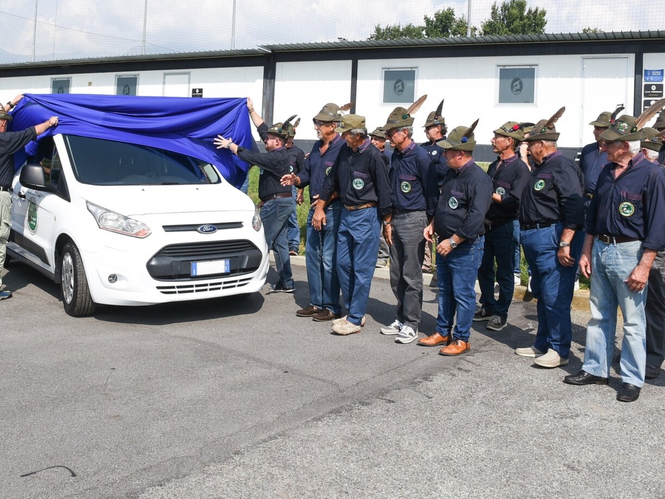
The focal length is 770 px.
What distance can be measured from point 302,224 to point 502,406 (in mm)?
8073

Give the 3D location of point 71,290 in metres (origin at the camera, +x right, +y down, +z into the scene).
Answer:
(-2.49, 0.39, 7.15)

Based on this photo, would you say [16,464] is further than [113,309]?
No

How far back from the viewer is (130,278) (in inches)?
266

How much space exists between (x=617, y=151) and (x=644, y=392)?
68.2 inches

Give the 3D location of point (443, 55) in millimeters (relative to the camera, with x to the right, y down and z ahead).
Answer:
(3411, -5981, 24006)

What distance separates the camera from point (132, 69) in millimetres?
30077

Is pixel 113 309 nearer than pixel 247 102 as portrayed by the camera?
Yes

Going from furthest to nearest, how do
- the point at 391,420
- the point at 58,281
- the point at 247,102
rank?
the point at 247,102, the point at 58,281, the point at 391,420

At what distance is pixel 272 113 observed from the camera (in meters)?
26.8

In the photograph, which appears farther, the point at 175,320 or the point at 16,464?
the point at 175,320

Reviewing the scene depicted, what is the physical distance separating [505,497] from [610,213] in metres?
2.43

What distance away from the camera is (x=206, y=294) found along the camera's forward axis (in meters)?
7.08

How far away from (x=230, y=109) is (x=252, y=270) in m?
2.43

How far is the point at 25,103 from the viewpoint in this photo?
8114mm

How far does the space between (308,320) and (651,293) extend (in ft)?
10.0

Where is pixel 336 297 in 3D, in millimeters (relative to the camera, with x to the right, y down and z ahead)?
(38, 467, 7509)

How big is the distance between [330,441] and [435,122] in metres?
5.33

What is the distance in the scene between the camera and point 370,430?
4611 millimetres

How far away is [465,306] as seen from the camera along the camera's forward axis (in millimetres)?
6510

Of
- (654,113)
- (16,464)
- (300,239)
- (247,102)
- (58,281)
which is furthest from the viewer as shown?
(300,239)

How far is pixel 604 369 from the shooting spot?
5722mm

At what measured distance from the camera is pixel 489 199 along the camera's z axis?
6.40 metres
